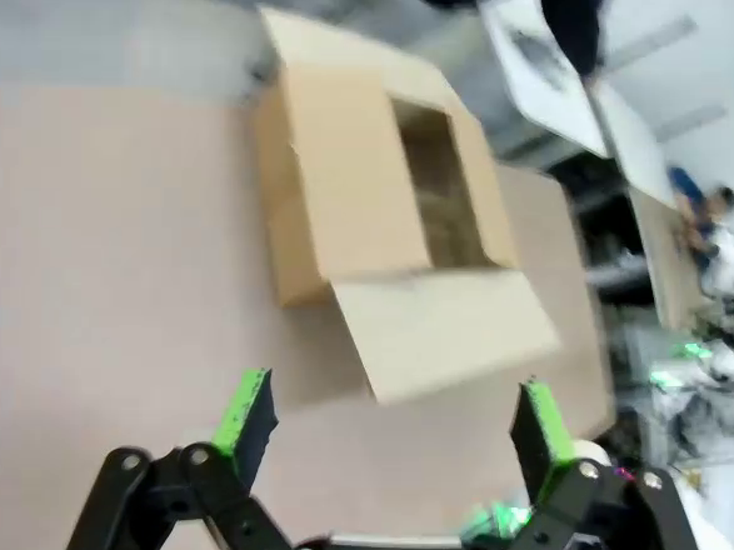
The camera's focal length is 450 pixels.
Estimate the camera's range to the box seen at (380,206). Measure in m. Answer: 0.488 metres.
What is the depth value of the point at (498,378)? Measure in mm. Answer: 721 millimetres.
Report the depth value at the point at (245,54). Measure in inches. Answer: 61.0 inches.
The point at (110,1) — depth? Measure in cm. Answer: 123.6 centimetres.
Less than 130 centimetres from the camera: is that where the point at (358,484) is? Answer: Yes.
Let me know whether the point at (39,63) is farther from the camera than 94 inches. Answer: No.
